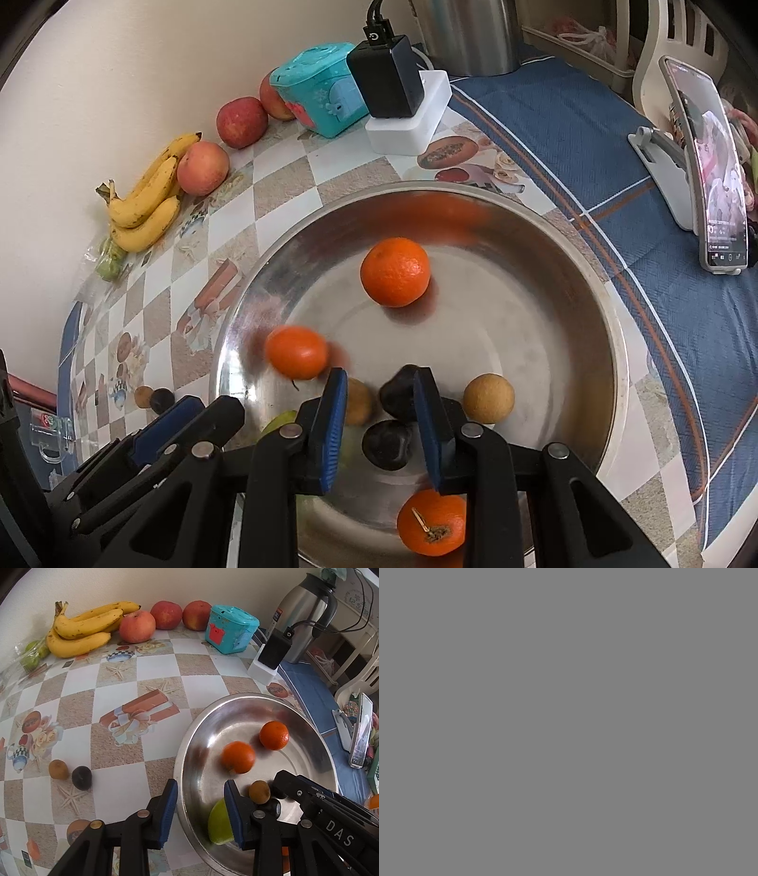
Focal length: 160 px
what is distance of the dark fruit at 82,777 to the camera
Give it in inches. Number only.
5.3

Could you check if the teal toy box at 230,630 is closer to the camera than 7in? (yes/no)
No.

Does the green fruit at 219,823 lie beyond 8in of the camera? (yes/no)
No.

Which one is more in the foreground, the spot at 314,786 or the spot at 263,659?
spot at 314,786

From the viewpoint of this shot, is the white block at 261,672 under 7in away? (yes/no)
No.

Based on this photo, what's the distance between the white block at 261,672 and the green fruit at 219,823? Give it in inches. Number only.
10.0

I need to know: is the spot at 166,699 over 4.7in from the camera? (yes/no)
Yes.

How far back from the lens is the spot at 212,786? Give it in inches. Number only.
6.6

